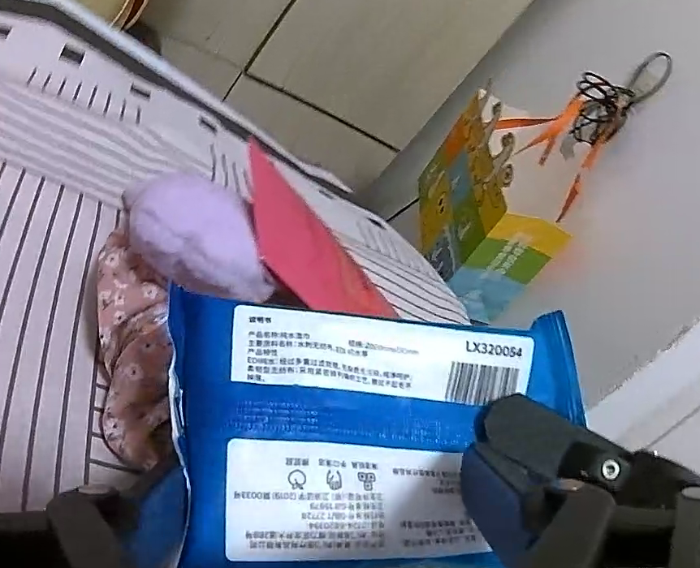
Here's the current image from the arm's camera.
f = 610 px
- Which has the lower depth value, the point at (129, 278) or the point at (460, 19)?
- the point at (129, 278)
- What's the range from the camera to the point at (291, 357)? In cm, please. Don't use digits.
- fourteen centimetres
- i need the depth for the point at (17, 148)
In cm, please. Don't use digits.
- twenty-five centimetres
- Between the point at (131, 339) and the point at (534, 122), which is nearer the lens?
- the point at (131, 339)
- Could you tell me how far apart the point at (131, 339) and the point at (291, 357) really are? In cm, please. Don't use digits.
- eight centimetres
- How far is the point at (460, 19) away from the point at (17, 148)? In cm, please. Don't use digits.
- eighty-seven centimetres
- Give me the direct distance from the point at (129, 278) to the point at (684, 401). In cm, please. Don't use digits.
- sixty-six centimetres
